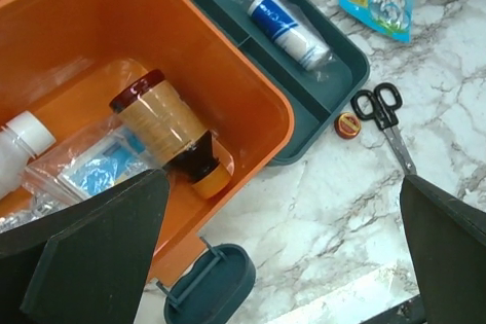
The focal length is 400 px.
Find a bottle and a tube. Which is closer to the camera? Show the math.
Bottle: pixel (172, 136), depth ≈ 28.5 cm
Tube: pixel (288, 32), depth ≈ 38.2 cm
Comparison: 28.5 < 38.2
Answer: bottle
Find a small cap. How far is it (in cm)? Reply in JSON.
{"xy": [348, 124], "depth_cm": 40.0}
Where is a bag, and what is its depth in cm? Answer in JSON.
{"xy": [79, 170], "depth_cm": 28.6}
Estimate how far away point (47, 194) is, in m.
0.272
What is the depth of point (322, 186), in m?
0.378
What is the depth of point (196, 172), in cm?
29.9
